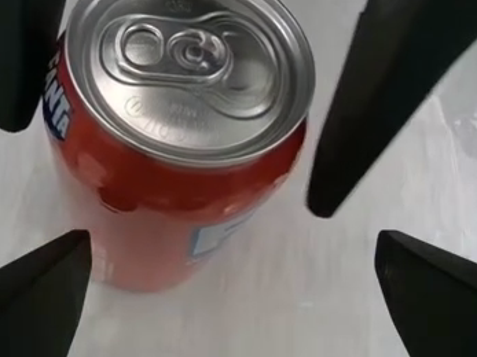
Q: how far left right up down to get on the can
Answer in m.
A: 0.01m left, 0.04m up.
